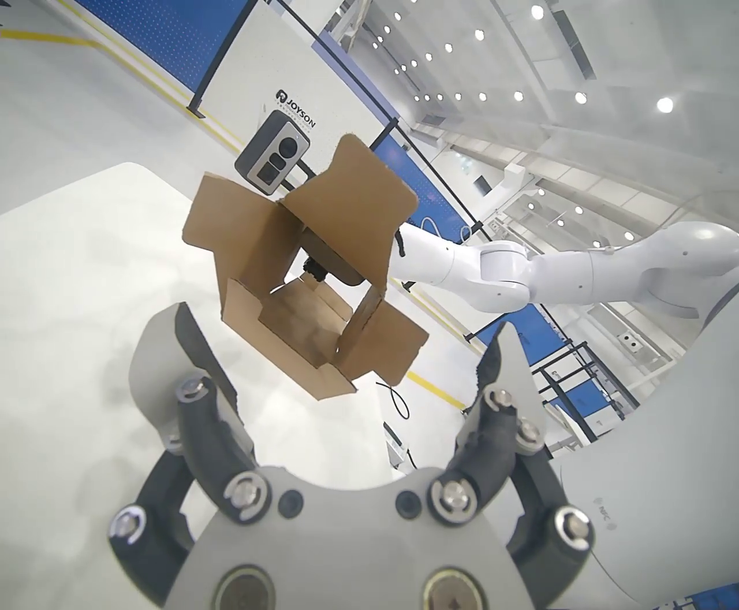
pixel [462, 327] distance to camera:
4.2 m
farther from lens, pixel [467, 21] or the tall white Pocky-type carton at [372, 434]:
tall white Pocky-type carton not visible
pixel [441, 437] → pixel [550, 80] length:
5.2 m
